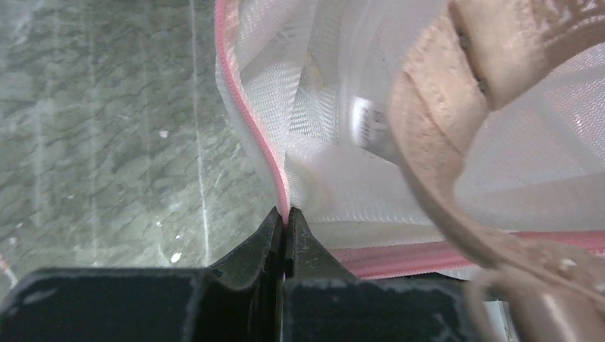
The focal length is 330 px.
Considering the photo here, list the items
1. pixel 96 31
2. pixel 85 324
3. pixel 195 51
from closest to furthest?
pixel 85 324
pixel 96 31
pixel 195 51

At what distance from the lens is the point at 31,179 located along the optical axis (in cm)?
19.1

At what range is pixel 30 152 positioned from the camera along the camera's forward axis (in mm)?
193

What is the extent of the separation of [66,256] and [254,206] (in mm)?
145

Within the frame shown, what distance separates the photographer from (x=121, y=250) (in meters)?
0.221

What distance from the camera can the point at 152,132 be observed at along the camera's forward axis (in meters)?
0.243

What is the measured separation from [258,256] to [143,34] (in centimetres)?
22.9

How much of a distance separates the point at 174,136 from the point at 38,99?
86 millimetres

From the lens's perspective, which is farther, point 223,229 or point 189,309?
point 223,229

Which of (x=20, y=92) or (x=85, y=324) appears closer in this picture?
(x=85, y=324)

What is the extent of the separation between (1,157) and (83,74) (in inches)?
2.75

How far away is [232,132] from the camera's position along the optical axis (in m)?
0.291

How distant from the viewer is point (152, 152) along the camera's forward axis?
0.241 metres

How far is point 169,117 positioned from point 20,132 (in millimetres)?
91

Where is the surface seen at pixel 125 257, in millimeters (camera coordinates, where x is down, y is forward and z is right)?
(60, 222, -121)

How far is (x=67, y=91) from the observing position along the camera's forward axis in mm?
209

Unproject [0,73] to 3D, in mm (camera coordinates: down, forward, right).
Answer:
(-56, 187, -174)

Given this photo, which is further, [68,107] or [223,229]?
[223,229]

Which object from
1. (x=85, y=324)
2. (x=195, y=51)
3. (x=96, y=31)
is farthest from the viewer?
(x=195, y=51)

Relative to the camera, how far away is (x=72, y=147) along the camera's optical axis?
20.7 centimetres

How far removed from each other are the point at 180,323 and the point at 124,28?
26.5 cm

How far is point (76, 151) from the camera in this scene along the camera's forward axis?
20.8cm

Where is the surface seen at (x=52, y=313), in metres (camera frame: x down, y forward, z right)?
(0.014, 0.031, -0.024)
